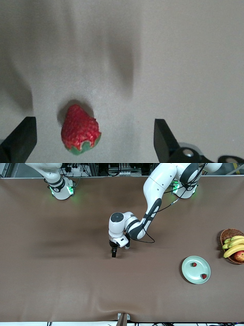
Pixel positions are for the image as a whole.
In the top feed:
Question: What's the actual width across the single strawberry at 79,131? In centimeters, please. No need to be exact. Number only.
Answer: 3

